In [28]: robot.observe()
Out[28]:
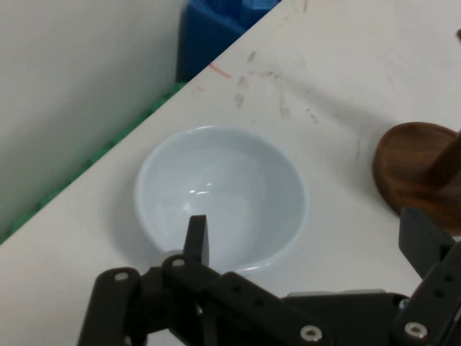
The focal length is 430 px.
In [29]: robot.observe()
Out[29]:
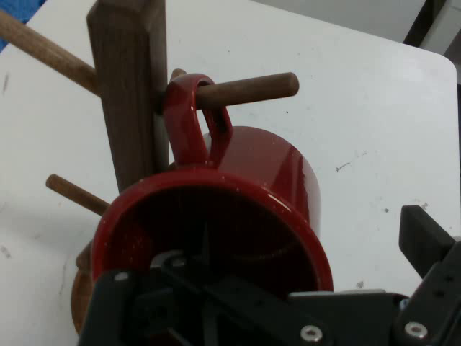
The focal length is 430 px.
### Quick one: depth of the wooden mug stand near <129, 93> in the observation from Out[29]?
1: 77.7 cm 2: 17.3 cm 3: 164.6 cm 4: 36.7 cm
2

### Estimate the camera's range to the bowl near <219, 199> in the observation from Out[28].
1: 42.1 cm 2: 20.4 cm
1

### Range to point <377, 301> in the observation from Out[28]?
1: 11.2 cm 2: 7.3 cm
1

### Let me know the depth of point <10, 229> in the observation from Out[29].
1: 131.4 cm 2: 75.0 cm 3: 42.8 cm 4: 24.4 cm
3

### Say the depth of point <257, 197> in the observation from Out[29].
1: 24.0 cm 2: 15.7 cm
2

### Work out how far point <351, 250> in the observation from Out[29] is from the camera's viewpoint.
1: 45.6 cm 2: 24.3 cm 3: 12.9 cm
1

